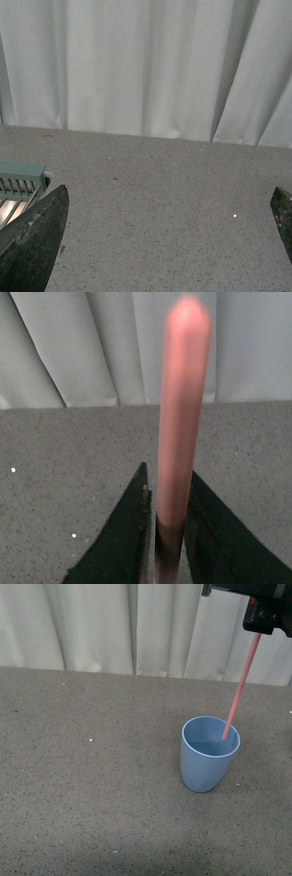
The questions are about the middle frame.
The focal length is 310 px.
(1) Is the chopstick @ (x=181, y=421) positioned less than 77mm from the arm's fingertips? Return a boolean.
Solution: True
